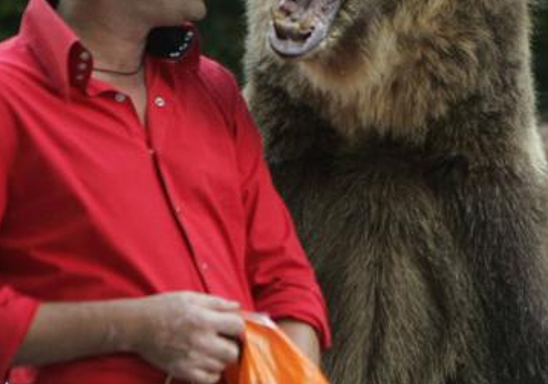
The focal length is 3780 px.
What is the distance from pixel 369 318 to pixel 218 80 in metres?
0.98

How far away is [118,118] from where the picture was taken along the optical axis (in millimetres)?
6935

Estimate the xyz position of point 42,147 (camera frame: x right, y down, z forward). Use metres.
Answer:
(-0.41, -0.08, 6.67)

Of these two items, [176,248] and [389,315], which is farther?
[389,315]

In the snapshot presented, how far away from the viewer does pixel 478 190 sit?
8.42 meters

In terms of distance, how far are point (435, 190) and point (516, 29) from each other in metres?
0.47

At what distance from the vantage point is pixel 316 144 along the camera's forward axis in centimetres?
871

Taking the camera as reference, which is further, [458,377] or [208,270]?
[458,377]

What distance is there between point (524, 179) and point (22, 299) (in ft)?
7.43

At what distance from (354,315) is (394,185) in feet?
1.08

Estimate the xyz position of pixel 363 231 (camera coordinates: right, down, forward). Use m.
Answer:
(0.20, 0.09, 8.49)

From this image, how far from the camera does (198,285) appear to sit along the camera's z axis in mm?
6905

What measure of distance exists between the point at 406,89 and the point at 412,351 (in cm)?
62

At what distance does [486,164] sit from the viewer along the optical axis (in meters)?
8.47

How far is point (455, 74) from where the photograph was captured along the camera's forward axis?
8.51 metres

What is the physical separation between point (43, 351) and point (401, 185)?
2119mm

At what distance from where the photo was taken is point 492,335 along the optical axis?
8.34 m

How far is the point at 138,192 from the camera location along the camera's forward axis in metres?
6.83

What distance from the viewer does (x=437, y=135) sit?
8540 mm

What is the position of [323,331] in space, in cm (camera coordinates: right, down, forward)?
(10, 27, 729)
